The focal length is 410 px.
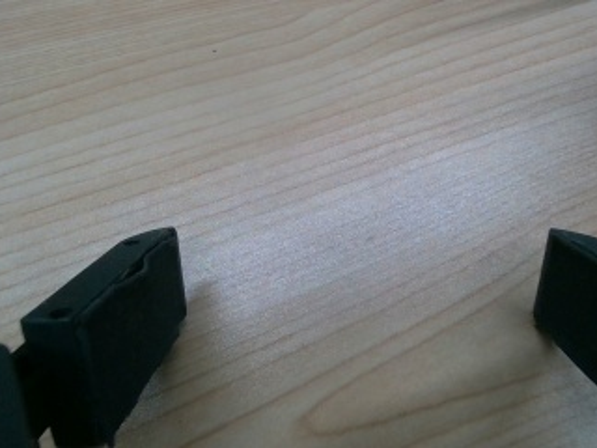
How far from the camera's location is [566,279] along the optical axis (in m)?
0.08

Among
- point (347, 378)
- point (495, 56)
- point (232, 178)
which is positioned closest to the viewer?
point (347, 378)

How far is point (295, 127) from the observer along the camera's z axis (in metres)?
0.13

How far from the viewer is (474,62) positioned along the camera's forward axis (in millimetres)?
138

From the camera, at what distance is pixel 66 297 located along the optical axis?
6.4 centimetres

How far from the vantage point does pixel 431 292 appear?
101 millimetres

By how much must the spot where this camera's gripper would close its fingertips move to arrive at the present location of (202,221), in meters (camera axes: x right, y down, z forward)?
(-0.042, -0.007, 0.001)

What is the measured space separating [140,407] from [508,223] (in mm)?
104

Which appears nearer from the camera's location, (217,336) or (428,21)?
(217,336)

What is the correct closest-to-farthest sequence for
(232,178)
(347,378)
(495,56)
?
(347,378) → (232,178) → (495,56)

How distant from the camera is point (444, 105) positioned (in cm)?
12.9

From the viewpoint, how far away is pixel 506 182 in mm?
116

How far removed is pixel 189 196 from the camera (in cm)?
11.7

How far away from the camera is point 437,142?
0.12 meters

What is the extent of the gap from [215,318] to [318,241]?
3.3 centimetres

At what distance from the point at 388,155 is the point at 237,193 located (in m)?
0.05

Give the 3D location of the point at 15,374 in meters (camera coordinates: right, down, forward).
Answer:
(-0.039, 0.021, 0.057)

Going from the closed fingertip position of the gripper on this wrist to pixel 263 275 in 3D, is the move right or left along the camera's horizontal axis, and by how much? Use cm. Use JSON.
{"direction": "left", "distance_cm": 2.5}

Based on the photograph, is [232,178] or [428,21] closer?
[232,178]

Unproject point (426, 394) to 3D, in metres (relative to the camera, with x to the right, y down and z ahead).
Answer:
(0.029, 0.039, 0.090)

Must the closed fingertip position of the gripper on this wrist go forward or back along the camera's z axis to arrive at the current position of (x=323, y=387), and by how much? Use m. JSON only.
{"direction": "back", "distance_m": 0.020}

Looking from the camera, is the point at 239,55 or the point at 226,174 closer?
the point at 226,174

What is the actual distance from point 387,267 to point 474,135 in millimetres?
54

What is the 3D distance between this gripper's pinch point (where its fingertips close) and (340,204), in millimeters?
13

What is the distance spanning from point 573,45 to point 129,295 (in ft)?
0.54

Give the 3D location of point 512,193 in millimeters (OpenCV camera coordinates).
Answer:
(62, -9, 114)

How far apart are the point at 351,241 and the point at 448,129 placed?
0.165 ft
